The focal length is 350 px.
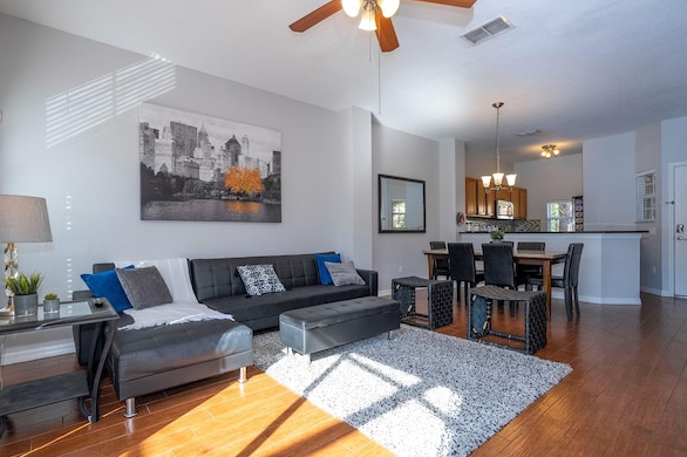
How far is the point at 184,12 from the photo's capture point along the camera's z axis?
10.2ft

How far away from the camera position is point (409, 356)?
9.93 feet

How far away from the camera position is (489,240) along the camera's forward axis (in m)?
6.69

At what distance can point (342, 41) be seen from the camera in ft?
11.6

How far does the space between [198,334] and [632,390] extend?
3.03 meters

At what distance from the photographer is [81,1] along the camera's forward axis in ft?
9.84

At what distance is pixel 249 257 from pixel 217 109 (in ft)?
6.03

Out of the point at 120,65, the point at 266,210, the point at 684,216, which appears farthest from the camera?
the point at 684,216

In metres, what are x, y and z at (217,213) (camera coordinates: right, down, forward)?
(-1.51, -0.17, 4.31)

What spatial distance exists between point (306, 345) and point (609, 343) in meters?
2.95

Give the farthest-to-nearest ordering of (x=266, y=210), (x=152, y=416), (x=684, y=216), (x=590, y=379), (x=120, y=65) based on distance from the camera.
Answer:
(x=684, y=216)
(x=266, y=210)
(x=120, y=65)
(x=590, y=379)
(x=152, y=416)

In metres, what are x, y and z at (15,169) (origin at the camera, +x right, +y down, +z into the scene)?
(-2.89, -0.52, 3.21)

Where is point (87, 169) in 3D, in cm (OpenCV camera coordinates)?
(-249, -57, 353)

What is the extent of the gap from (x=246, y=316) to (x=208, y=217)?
1373 mm

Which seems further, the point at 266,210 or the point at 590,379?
the point at 266,210

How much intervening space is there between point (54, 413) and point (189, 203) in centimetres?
235

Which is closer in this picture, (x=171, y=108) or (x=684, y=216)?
(x=171, y=108)

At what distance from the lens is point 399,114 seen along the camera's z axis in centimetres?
571

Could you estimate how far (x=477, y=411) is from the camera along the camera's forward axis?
211 cm

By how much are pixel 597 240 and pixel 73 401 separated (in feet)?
21.9

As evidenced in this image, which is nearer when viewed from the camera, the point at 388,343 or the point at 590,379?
the point at 590,379

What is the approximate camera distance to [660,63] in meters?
3.91

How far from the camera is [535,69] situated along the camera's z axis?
4.05m
